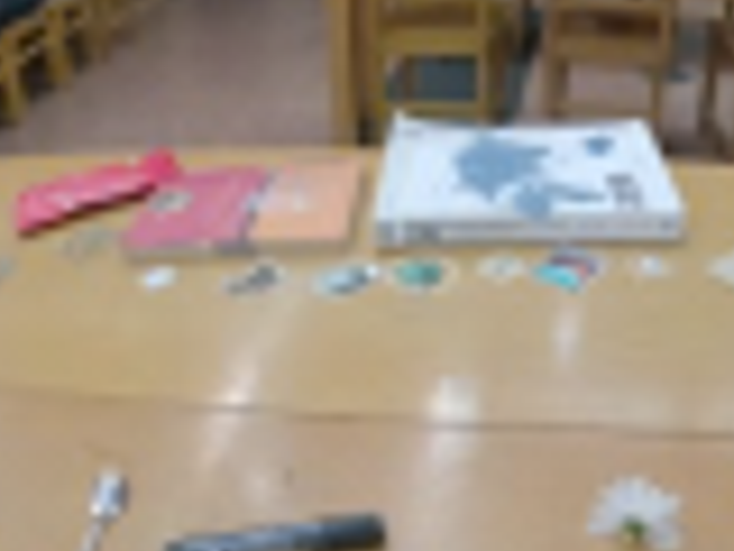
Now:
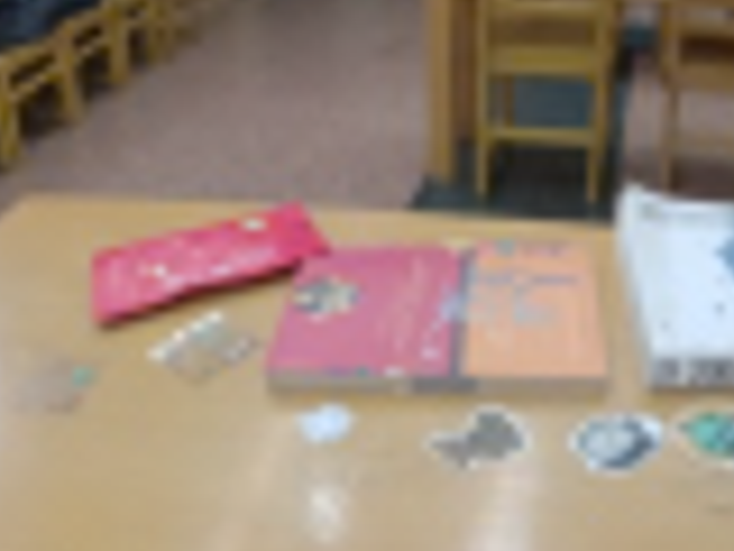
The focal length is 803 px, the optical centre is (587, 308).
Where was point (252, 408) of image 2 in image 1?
[112, 273]
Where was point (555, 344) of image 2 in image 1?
[317, 221]
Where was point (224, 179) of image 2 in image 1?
hidden
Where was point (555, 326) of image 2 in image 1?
[321, 210]
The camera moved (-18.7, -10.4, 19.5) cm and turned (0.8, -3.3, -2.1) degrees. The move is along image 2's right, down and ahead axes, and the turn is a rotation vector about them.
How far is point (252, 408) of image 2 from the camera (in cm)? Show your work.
Same point in image 1: (112, 273)
Lens distortion: too large to triangulate
Depth ≈ 49.1 cm
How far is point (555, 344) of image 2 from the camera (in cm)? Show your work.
Same point in image 1: (317, 221)
Lens distortion: too large to triangulate
Depth ≈ 54.2 cm
